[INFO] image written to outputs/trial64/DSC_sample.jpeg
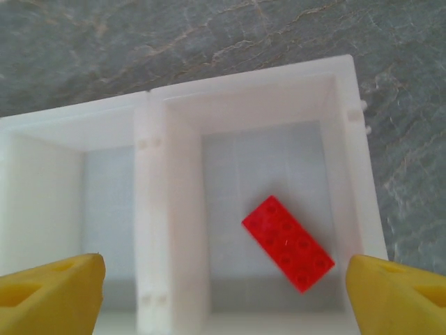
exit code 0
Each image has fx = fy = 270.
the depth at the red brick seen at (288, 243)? 19.1 cm
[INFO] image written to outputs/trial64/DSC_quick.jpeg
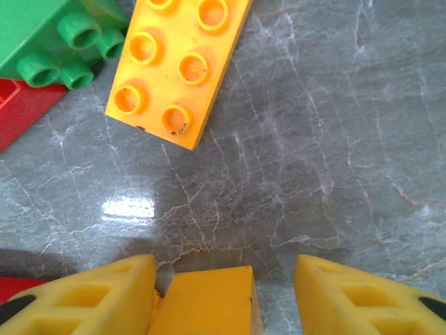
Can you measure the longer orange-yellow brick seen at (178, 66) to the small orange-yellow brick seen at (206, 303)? 7.7 cm
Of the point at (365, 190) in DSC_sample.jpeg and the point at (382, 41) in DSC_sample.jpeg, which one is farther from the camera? The point at (382, 41) in DSC_sample.jpeg
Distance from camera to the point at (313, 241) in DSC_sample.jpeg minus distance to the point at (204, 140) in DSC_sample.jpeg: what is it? -4.3 cm
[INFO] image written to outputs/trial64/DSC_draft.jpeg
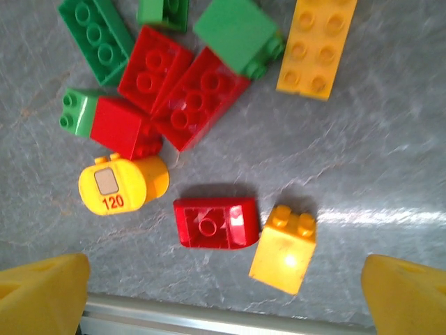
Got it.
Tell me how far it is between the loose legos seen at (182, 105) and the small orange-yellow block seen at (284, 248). 11.2 cm
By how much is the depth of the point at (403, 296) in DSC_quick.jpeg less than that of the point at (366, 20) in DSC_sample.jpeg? 16.3 cm
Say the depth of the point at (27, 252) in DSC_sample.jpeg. 19.6 cm
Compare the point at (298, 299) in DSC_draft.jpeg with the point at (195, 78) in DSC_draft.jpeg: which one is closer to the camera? The point at (195, 78) in DSC_draft.jpeg
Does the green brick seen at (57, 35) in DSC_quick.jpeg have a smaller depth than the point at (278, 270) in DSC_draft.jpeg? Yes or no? Yes
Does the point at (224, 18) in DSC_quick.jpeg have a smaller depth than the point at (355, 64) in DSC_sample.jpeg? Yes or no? Yes
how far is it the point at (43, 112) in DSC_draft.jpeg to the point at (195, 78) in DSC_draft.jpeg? 16.7 cm
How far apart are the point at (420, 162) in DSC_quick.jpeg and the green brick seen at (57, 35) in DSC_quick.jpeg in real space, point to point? 11.5 cm
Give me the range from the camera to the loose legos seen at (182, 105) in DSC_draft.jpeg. 18.1 cm
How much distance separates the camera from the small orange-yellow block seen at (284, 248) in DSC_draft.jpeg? 16.3 cm
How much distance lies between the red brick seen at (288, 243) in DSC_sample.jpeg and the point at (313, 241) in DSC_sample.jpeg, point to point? 1.8 cm
